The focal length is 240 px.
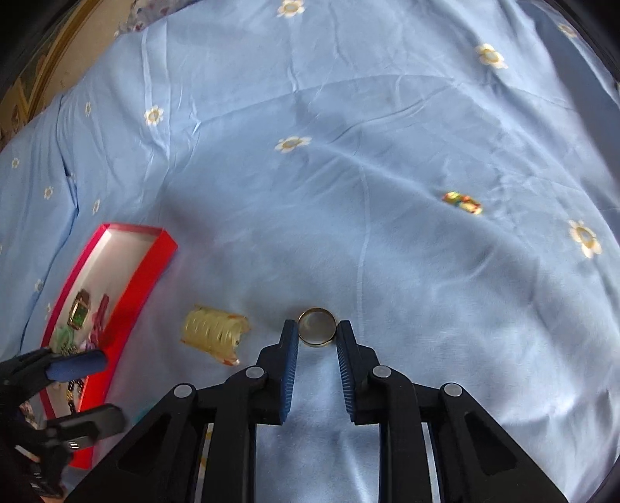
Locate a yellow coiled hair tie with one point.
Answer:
(215, 333)

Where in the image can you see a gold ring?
(317, 327)

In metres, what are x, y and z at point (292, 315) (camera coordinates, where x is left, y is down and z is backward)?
(0.014, 0.030, -0.139)

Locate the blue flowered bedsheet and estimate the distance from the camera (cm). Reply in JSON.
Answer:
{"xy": [349, 155], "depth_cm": 21.6}

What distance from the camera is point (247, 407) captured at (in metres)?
0.061

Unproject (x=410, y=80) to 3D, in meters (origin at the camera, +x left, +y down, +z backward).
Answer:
(-0.127, -0.247, -0.227)

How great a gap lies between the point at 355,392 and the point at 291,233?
122 mm

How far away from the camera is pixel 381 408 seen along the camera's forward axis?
0.212ft

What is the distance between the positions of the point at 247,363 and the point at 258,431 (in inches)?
1.65

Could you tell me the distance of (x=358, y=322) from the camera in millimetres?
125

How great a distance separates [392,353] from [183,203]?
270mm

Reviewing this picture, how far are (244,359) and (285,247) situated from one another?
0.264ft

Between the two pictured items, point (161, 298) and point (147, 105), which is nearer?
point (161, 298)

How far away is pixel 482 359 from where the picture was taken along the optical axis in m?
0.091

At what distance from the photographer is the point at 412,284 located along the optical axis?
0.124 meters

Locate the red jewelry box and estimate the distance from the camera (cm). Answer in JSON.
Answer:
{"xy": [128, 286], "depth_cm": 16.4}

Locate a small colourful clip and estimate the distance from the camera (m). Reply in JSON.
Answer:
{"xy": [463, 202], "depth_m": 0.143}

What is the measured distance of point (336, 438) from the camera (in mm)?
94

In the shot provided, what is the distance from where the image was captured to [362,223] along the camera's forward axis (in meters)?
0.160

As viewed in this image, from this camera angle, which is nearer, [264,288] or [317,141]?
[264,288]

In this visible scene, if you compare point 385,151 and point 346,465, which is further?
point 385,151

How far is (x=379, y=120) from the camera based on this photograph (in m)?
0.238
